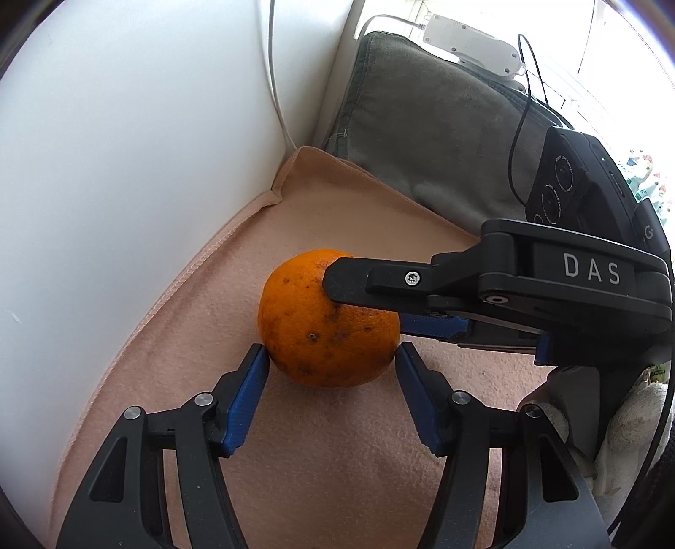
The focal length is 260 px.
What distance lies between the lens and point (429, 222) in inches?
11.29

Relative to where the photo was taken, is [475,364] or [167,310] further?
[475,364]

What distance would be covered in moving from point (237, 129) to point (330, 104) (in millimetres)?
163

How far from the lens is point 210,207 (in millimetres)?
155

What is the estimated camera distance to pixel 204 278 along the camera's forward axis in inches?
6.34

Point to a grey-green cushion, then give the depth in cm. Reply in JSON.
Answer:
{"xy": [422, 126], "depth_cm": 23.9}

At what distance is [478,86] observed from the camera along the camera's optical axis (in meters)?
0.188

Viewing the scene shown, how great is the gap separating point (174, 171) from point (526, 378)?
304 millimetres

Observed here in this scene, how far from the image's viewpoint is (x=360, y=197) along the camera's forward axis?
10.68 inches

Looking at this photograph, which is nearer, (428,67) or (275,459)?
(275,459)

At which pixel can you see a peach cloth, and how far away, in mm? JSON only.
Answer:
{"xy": [337, 464], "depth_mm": 108}

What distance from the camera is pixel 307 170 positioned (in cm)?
24.8

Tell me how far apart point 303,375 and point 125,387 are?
99 mm

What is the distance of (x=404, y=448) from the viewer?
121mm

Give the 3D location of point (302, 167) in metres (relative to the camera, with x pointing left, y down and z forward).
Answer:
(0.030, -0.115, 0.244)

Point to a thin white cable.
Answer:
(274, 84)

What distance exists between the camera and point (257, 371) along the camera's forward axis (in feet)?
0.324

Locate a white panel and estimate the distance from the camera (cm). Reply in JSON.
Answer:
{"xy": [126, 169], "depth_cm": 7.3}

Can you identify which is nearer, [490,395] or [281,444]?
[281,444]

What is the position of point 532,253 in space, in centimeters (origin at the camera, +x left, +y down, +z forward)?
(-4.9, -0.7, 4.9)

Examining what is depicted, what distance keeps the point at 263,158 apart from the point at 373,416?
20.7 cm
